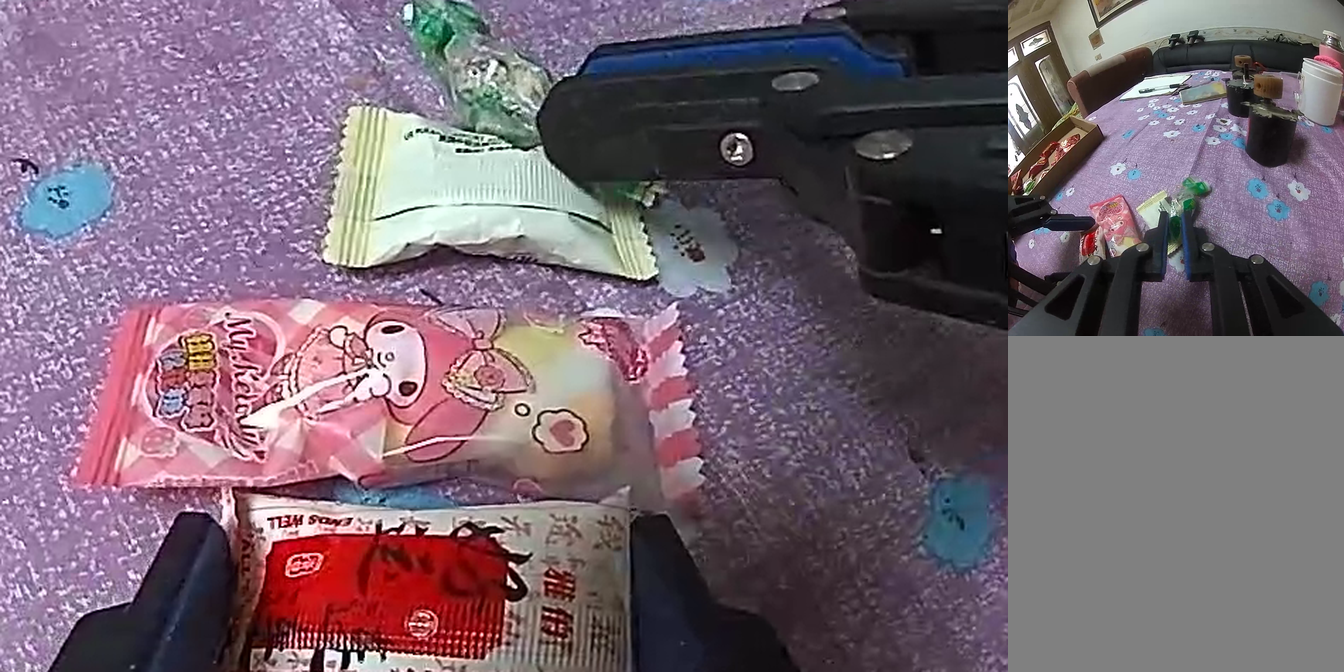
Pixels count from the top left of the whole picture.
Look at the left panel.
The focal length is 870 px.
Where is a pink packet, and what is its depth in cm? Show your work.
Pixel: (391, 391)
Edges: (99, 389), (683, 411)
Span in pixels = sqrt((683 - 99)^2 + (411 - 389)^2) = 584 px
Actual span: about 9.3 cm
Depth = focal length * actual span / span in pixels = 870 * 9.3 / 584 = 13.9 cm
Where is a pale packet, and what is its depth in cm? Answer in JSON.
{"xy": [476, 207], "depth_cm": 15.0}
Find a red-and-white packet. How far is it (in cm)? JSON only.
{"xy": [420, 624], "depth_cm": 10.8}
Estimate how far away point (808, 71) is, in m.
0.114
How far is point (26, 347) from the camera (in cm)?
14.7
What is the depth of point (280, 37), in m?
0.189
